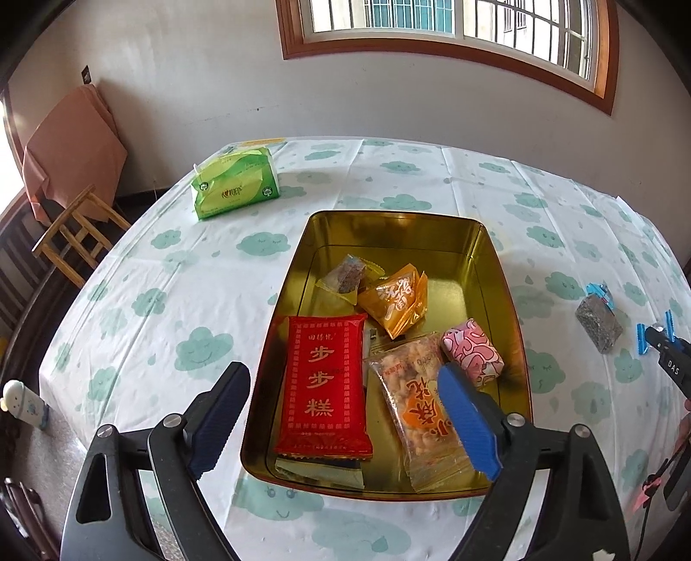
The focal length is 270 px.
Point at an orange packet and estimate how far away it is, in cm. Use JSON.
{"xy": [397, 300], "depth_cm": 20.6}
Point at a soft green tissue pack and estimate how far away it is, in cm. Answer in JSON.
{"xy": [236, 180], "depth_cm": 33.8}
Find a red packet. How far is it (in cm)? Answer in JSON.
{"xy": [322, 417], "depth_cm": 15.4}
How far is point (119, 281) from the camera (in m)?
0.30
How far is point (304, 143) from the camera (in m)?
0.53
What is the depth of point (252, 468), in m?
0.12
